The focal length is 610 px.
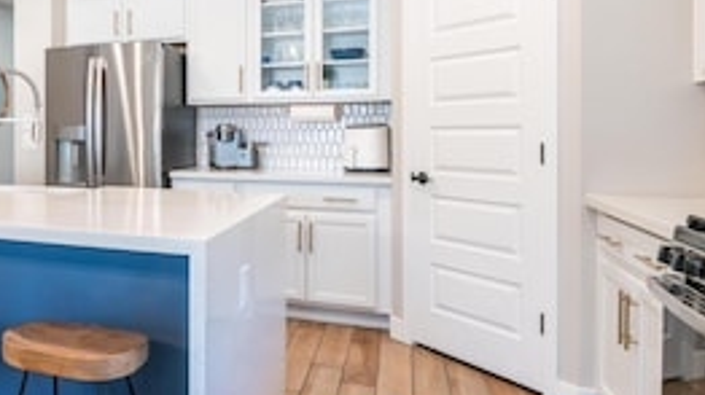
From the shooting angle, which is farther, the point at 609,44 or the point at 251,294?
the point at 609,44

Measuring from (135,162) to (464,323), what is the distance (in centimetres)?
215

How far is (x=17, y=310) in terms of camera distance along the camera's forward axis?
185 centimetres

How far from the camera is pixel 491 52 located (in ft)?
10.4

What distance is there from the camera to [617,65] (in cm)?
289

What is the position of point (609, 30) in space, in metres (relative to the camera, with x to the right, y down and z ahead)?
(0.95, -0.69, 2.88)

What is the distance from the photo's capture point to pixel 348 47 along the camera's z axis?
4.08m

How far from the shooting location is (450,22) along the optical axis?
130 inches

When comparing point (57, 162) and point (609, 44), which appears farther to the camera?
point (57, 162)

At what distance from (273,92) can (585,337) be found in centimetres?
220

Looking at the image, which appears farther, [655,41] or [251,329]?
[655,41]

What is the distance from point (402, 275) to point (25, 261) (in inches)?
90.5

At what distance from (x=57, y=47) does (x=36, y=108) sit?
236cm

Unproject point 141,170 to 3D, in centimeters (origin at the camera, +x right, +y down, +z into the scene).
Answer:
(-143, -17, 391)

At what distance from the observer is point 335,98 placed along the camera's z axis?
13.5 feet

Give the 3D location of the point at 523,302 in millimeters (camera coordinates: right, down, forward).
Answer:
(662, 443, 3155)

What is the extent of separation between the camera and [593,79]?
288 cm

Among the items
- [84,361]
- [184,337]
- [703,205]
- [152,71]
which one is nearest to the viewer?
[84,361]

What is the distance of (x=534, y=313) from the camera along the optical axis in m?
3.12

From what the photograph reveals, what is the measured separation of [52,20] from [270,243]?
3091 mm

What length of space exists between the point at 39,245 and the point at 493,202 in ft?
7.02

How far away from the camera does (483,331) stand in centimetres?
334

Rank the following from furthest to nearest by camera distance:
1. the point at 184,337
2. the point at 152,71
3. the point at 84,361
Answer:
the point at 152,71 > the point at 184,337 > the point at 84,361
